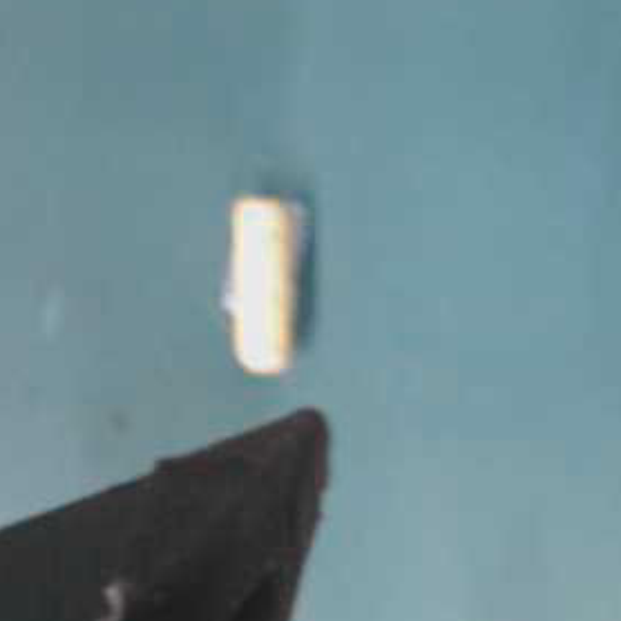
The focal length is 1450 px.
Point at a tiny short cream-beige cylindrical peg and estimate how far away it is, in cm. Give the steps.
Location: (264, 284)
Opposite edges: (258, 374), (266, 198)
Size in pixels = √((266 - 258)² + (374 - 198)²) = 176 px
True size ≈ 2.7 cm
Depth = focal length × true size / size in pixels = 1450 × 2.7 / 176 = 22.2 cm
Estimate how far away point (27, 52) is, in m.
0.214
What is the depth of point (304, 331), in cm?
22.6
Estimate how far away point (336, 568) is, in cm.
23.4
